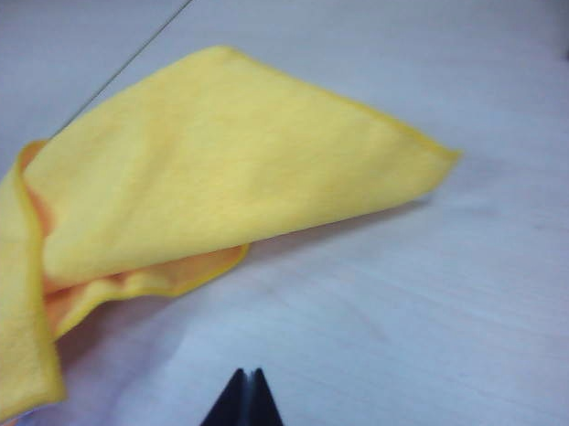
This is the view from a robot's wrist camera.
est. distance the surface at [306, 245] to the surface at [149, 412] = 10.7 centimetres
dist the surface at [428, 312] to the surface at [118, 231] = 14.7 centimetres
the surface at [118, 231] z-depth = 19.3 centimetres
the surface at [287, 221] distance to camera = 20.3 centimetres
the surface at [89, 104] distance from viewpoint = 32.7 centimetres
distance from camera to the surface at [306, 245] = 22.2 centimetres
the surface at [508, 377] camera depth = 17.0 centimetres
